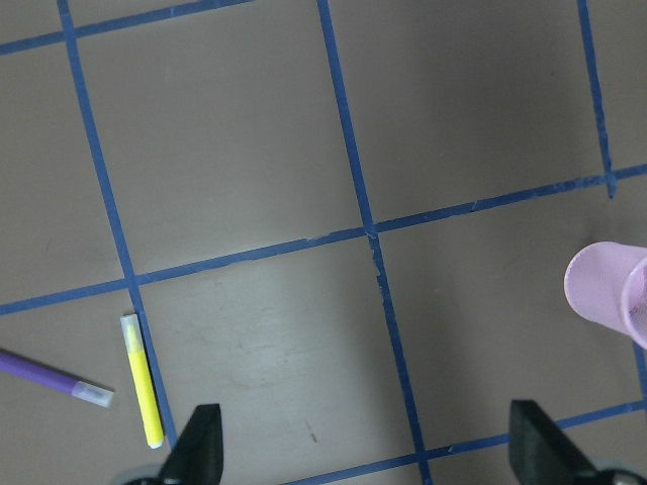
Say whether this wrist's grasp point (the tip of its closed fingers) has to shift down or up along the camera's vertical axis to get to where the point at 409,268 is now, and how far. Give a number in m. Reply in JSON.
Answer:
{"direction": "up", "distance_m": 0.033}

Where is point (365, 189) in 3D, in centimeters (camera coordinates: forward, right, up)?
(44.6, 3.6, 5.0)

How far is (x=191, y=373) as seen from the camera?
1.470ft

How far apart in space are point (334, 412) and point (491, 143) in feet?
0.995

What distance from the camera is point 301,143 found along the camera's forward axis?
43.9 cm

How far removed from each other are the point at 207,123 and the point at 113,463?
33.8 centimetres

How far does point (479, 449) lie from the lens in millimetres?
472

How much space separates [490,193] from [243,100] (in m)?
0.252

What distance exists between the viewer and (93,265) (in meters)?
0.435

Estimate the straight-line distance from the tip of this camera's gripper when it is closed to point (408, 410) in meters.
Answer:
0.330

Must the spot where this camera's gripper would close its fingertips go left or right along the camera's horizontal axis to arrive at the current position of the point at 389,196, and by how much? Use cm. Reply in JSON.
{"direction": "right", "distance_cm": 4.7}

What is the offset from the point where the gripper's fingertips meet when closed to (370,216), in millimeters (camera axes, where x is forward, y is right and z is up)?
(287, 29, 82)

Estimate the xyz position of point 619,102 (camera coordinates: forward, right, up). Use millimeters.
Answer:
(455, 284, 136)

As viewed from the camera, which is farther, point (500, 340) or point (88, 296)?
point (500, 340)

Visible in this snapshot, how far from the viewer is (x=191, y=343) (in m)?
0.446

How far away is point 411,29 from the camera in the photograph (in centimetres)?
43.8

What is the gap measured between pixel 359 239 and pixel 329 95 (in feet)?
0.455

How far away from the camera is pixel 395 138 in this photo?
444 millimetres

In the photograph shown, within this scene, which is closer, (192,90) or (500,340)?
(192,90)

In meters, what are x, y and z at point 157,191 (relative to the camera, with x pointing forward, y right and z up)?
(0.434, -0.158, 0.047)

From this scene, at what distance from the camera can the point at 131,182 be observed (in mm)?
432

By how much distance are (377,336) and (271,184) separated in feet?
0.589

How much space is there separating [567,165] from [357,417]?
32.3cm

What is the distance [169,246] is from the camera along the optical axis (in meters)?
0.438
